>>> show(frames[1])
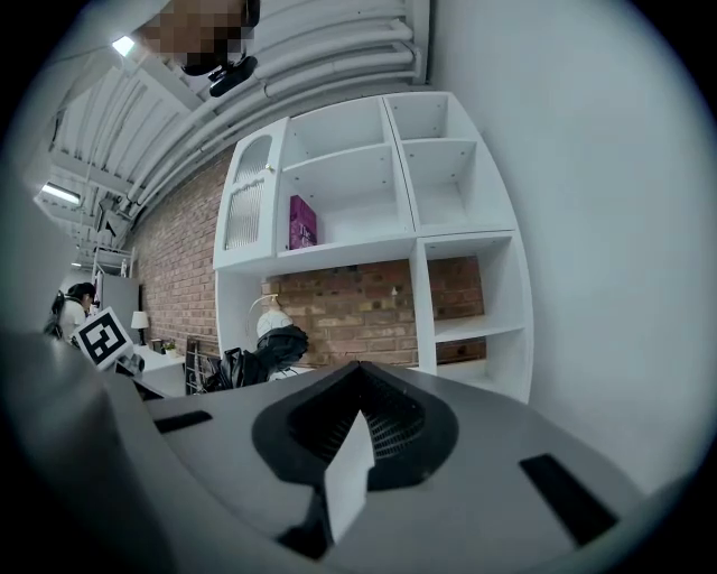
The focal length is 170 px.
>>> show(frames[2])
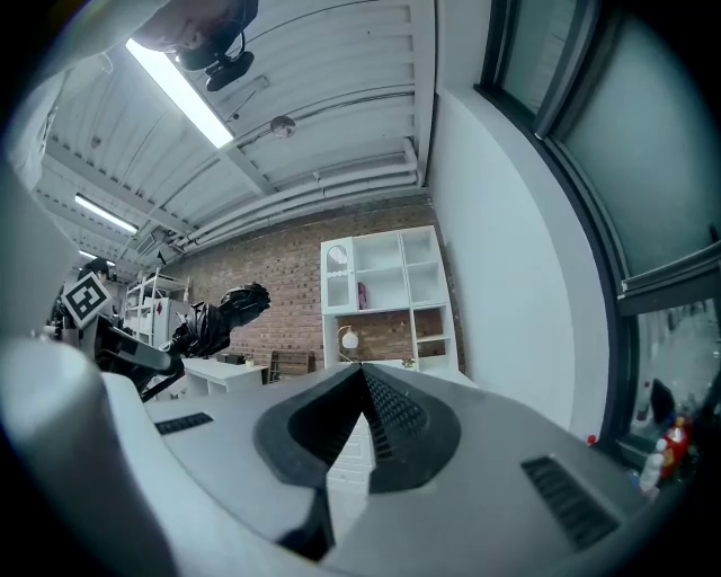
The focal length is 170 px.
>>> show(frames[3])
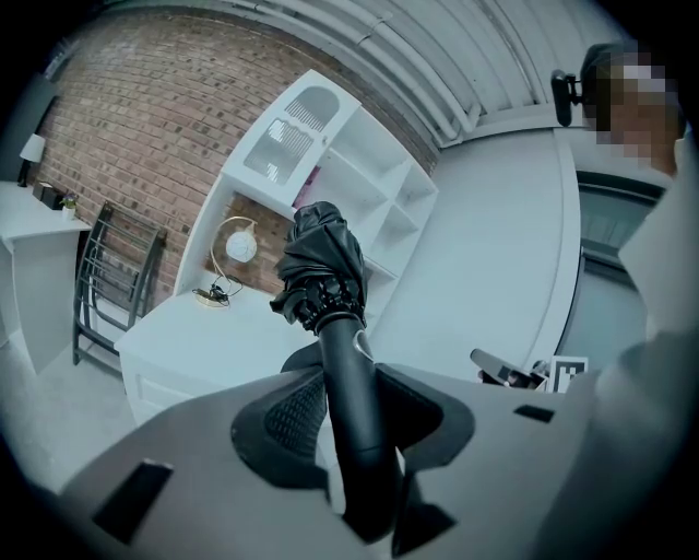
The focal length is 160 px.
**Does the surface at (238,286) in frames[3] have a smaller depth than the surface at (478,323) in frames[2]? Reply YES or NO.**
YES.

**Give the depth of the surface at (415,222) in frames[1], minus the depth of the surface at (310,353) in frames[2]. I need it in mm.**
-1154

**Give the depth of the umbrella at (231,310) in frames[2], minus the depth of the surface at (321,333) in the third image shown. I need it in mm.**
176

